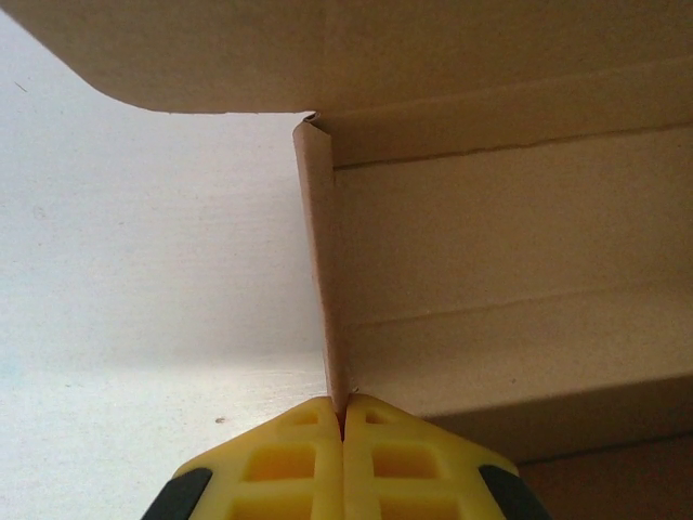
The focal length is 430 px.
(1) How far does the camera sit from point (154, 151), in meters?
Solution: It's about 0.125 meters away.
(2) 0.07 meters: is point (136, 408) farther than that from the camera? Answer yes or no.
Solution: Yes.
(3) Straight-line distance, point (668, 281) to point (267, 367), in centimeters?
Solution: Roughly 12.3 centimeters.
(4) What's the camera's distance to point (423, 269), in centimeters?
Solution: Approximately 12.2 centimeters.
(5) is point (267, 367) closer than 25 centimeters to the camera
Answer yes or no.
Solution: Yes.
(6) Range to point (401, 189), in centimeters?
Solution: It's about 12.1 centimeters away.
